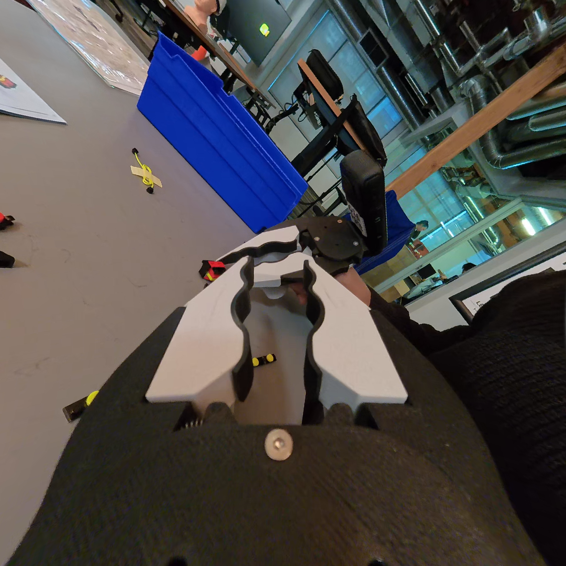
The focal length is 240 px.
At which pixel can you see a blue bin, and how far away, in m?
[214,131], 0.357 m

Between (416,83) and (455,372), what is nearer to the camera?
(455,372)

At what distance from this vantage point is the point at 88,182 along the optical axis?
0.711 ft

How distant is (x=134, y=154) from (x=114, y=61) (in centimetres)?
26.6

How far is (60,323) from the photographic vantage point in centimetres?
14.1

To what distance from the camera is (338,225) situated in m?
0.278

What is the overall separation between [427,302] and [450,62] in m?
3.210

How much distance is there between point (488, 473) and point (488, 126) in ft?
10.560

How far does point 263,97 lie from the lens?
3864mm

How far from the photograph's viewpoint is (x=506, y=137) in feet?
9.137

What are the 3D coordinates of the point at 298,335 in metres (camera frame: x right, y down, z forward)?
(0.022, 0.074, 0.333)

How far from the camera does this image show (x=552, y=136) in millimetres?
2352

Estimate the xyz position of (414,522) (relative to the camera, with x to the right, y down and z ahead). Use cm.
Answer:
(2.2, 4.1, 4.1)

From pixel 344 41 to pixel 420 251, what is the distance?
15.211 feet

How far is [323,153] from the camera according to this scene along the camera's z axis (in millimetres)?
1947

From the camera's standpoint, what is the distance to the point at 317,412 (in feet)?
0.853

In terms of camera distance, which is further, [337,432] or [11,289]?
[11,289]

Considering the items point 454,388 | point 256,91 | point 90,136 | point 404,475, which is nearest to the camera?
point 404,475
